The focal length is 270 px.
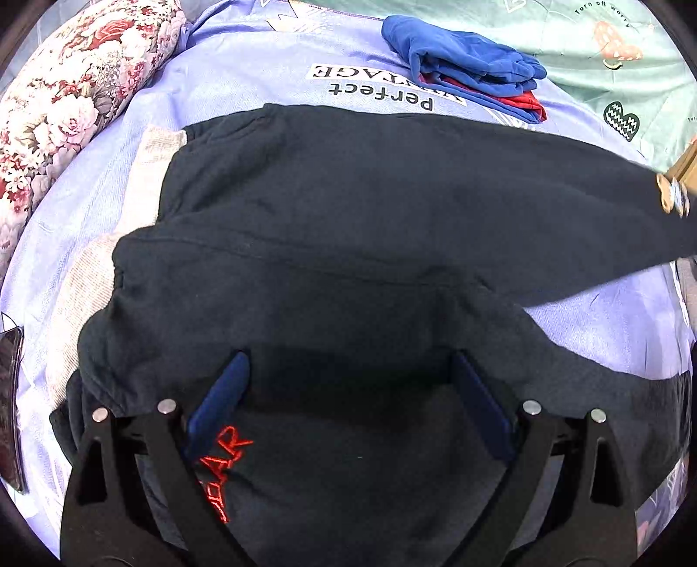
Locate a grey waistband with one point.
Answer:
(144, 174)

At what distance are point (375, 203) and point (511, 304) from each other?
0.091 meters

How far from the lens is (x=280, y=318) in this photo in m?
0.110

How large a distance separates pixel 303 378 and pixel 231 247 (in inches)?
2.65

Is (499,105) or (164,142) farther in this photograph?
(499,105)

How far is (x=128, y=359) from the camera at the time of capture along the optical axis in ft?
0.308

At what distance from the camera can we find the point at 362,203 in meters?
0.139

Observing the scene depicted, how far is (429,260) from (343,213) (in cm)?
5.0

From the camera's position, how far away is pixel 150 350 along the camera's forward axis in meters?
0.098

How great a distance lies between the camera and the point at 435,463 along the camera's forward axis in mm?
96

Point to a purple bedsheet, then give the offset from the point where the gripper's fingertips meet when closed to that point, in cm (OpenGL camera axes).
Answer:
(244,83), offset (-10.9, 24.1, -8.3)

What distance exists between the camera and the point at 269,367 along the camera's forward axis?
4.13 inches

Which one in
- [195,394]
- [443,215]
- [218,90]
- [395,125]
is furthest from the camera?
[218,90]

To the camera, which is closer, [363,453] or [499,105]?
[363,453]

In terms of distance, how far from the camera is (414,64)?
0.666 feet

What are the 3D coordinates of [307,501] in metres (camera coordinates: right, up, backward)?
(-0.018, -0.097, -0.085)

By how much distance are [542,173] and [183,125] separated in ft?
1.032

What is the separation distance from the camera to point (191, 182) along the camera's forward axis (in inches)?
5.00

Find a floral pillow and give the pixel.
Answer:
(65,87)

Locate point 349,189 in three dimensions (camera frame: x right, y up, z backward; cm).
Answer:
(0.1, 4.9, -14.3)
